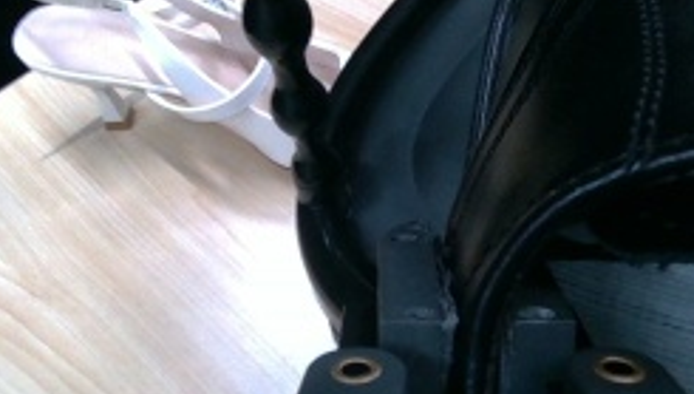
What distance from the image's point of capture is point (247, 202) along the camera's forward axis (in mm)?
339

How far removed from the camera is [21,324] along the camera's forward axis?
1.027 feet

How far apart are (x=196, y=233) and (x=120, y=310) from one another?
0.05 meters

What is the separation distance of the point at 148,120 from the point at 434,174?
241 millimetres

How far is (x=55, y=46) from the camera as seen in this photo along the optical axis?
32.8 cm

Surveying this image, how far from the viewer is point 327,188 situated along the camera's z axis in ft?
0.64

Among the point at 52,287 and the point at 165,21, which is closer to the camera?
the point at 52,287

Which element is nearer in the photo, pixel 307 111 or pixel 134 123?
pixel 307 111

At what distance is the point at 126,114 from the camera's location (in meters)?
0.38

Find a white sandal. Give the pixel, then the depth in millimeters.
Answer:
(143, 41), 322 millimeters

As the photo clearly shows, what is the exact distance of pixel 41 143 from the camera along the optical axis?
1.256 feet

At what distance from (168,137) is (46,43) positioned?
3.03 inches

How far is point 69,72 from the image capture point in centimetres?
32.3

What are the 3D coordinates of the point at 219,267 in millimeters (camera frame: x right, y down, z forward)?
(-64, 36, 317)

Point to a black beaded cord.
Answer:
[276, 41]

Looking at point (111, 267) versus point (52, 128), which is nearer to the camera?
point (111, 267)

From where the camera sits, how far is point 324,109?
173 mm

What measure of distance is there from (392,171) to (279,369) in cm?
12.7

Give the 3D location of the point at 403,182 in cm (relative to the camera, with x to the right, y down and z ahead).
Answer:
(1.9, -0.4, 19.9)
